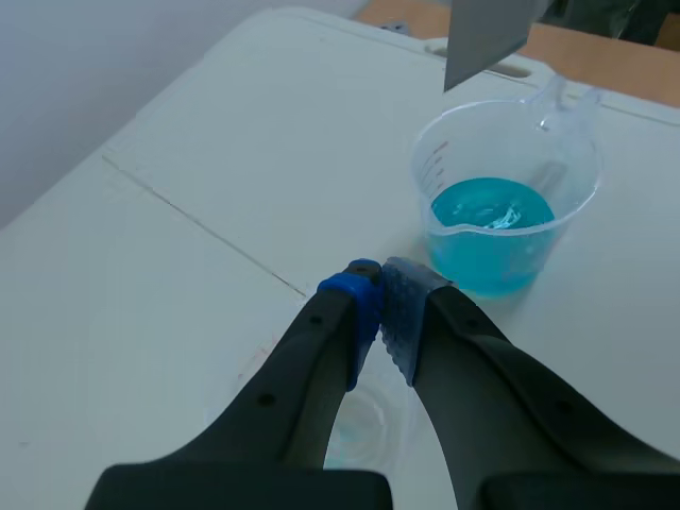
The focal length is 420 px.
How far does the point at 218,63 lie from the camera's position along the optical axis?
0.45 metres

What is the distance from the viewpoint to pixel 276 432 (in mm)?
62

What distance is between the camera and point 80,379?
11.64 inches

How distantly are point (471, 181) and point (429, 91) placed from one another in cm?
12.9

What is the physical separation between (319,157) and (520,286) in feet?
0.63

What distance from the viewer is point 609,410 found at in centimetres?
22.1

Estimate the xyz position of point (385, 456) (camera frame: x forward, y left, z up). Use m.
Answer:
(0.232, -0.023, -0.108)

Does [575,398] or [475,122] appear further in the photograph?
[475,122]

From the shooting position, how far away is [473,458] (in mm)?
83

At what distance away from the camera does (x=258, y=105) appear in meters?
0.40

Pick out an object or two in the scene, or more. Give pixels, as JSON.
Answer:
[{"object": "beaker", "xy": [438, 175]}]

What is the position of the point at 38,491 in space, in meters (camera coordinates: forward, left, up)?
(0.262, 0.192, -0.144)

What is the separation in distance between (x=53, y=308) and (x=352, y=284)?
0.33m

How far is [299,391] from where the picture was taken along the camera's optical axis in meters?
0.07

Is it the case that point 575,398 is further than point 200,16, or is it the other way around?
point 200,16

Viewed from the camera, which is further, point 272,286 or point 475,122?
point 272,286

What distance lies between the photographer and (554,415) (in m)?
0.06

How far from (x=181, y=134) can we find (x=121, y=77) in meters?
0.22
